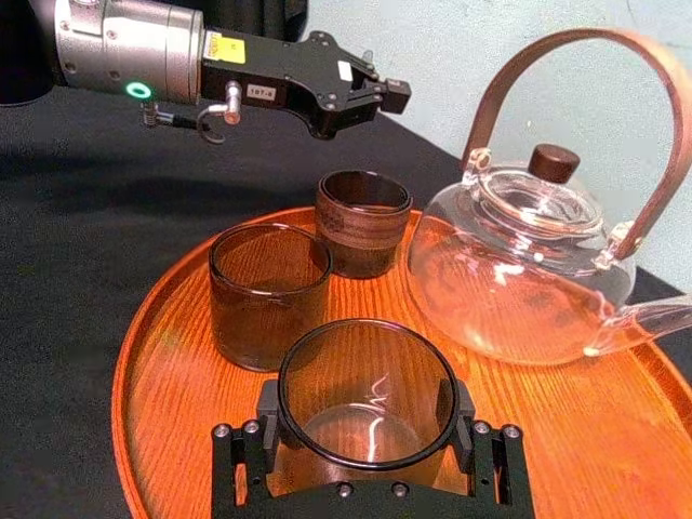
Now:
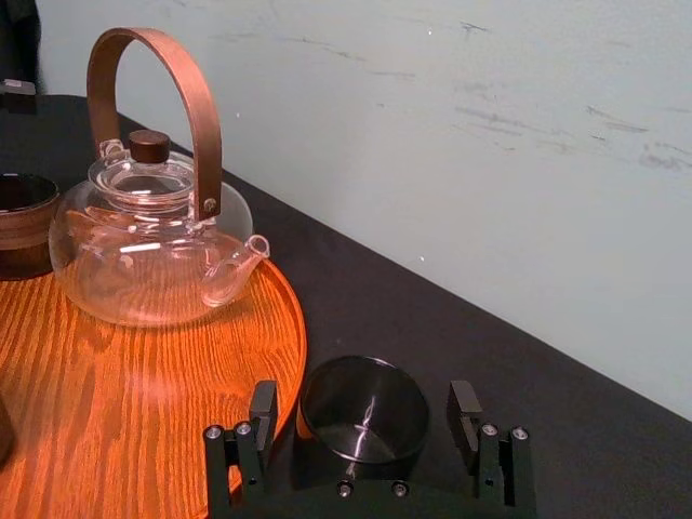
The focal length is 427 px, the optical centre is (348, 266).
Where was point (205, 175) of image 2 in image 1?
[656, 210]
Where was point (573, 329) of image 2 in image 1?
out of view
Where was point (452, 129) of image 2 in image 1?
out of view
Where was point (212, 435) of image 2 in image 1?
on the gripper
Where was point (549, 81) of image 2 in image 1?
out of view
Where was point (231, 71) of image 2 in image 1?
[538, 76]
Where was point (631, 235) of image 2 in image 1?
out of view
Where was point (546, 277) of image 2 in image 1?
out of view
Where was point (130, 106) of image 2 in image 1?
hidden
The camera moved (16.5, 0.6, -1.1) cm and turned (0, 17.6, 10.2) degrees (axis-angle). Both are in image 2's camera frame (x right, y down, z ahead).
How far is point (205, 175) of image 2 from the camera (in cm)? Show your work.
Same point in image 1: (656, 210)
Lens distortion: small
With the camera's turn undone = (656, 210) rotated by (0, -17.6, -10.2) degrees = (477, 183)
Shift in x = 477 - 205 = 272 px
Pixels from centre = 477 - 348 = 129 px
Depth = (focal length × move right - pixels from centre × move ahead) / shift = (427 × 16.5 - 129 × (-1.1)) / 272 = (7045.5 - (-141.9)) / 272 = 7187.4 / 272 = 26.4 cm
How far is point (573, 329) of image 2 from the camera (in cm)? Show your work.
Same point in image 1: out of view, so can't triangulate
Depth ≈ 36.4 cm
